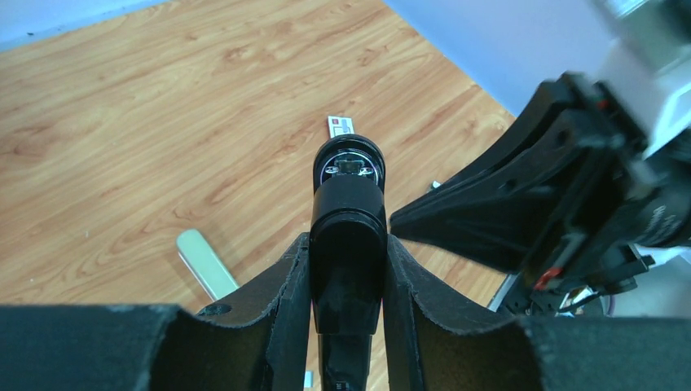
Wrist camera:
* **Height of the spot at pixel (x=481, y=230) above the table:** 0.280 m
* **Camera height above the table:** 0.442 m
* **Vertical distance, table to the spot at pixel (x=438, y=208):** 0.280 m
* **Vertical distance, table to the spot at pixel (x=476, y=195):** 0.299 m
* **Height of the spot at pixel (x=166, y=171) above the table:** 0.000 m
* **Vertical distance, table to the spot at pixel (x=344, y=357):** 0.299 m
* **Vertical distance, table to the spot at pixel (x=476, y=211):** 0.292 m
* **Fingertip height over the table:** 0.305 m
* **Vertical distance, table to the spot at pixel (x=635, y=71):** 0.372 m
